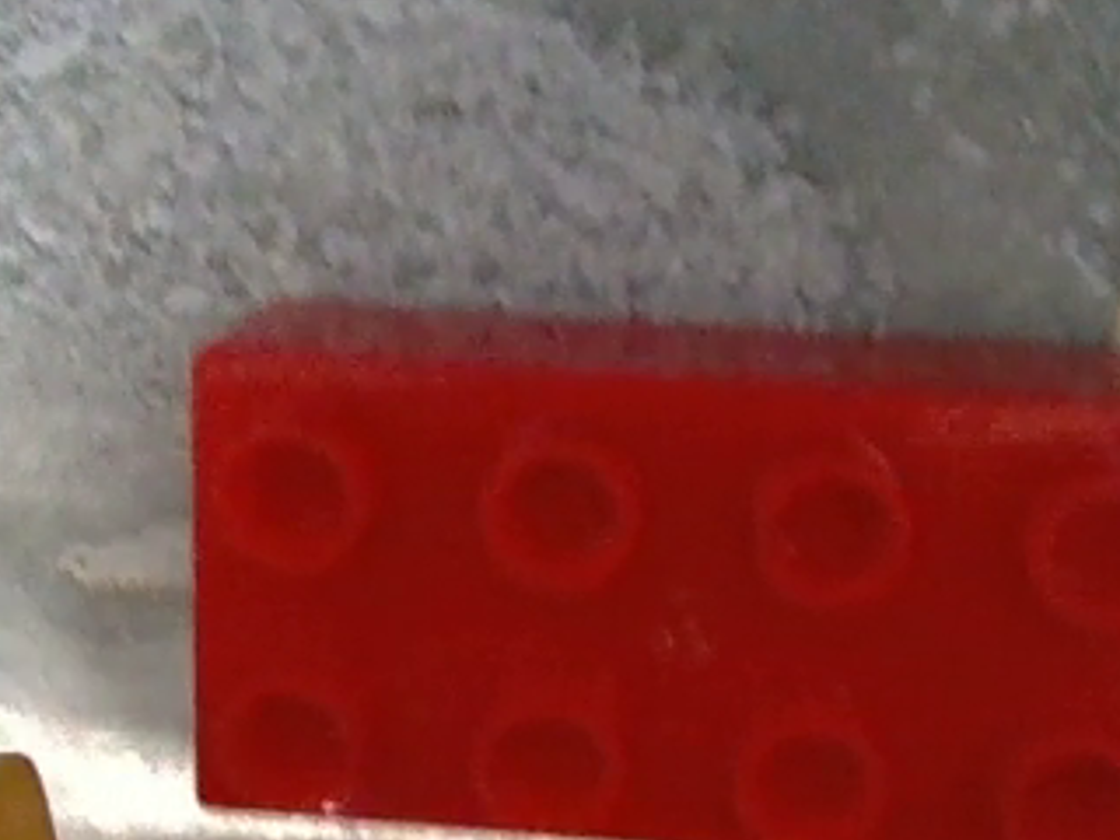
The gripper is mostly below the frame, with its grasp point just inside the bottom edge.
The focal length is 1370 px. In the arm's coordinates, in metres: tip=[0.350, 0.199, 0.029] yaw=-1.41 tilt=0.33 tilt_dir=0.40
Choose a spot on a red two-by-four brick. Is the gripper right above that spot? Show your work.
Red two-by-four brick: pixel (680, 586)
Going straight down, the gripper lands at: (618, 816)
Error right in the picture ≈ 0.005 m
Error up in the picture ≈ 0.018 m
Picture right, in the arm's axes = (cos(yaw), sin(yaw)) = (cos(-1.41), sin(-1.41)) = (0.160, -0.987)
Picture up, in the arm's axes = (-sin(yaw), cos(yaw)) = (0.987, 0.160)
Move = error right · picture right + error up · picture up = 0.005 · (0.160, -0.987) + 0.018 · (0.987, 0.160) = (0.019, -0.002) m
New position = tip + move = (0.350, 0.199) + (0.019, -0.002) = (0.369, 0.197) m
Distance to move = √(0.019² + (-0.002)²) = 0.019 m
Lined up (within 0.02 m)? 0.019 < 0.02, so yes
